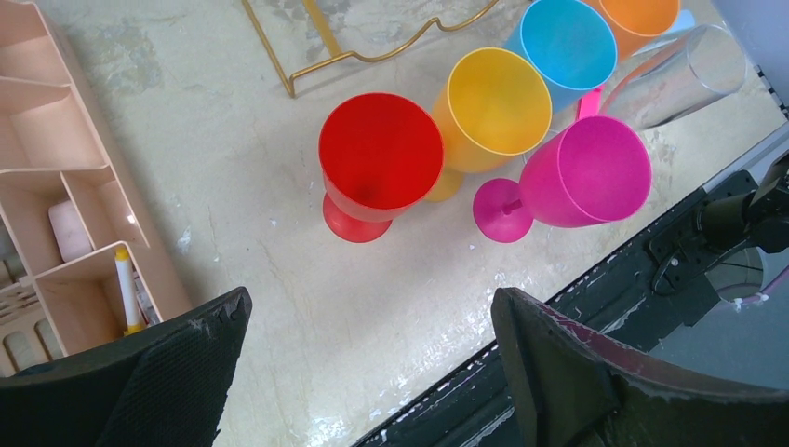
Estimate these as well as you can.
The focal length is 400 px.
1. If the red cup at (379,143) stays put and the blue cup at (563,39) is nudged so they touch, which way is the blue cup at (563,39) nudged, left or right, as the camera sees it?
left
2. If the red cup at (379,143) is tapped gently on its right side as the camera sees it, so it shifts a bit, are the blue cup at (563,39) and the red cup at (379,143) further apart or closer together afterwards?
further apart
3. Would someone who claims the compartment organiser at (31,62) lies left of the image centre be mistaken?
no
